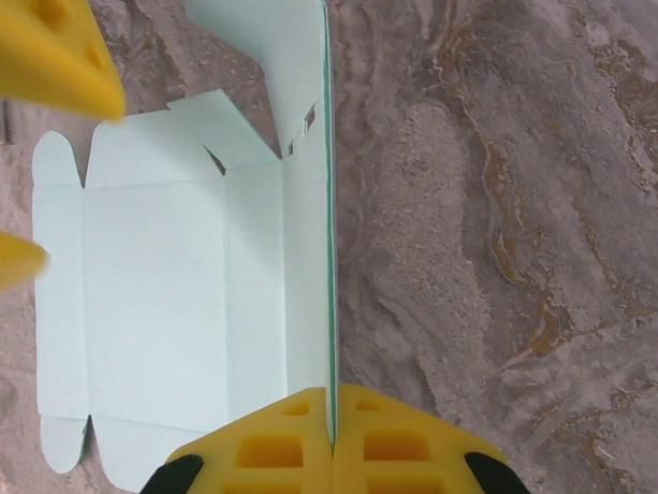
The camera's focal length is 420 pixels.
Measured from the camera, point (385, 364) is 24.4 cm away.
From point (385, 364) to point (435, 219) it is 9.1 cm.
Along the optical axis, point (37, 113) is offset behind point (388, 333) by 5.6 cm.
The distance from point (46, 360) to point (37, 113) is 17.7 cm.
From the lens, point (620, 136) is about 24.5 cm away.
